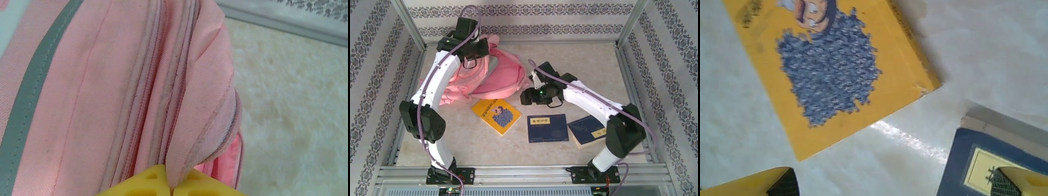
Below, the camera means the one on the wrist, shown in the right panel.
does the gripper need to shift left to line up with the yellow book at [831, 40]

yes

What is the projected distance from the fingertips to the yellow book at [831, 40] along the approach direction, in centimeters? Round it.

15 cm

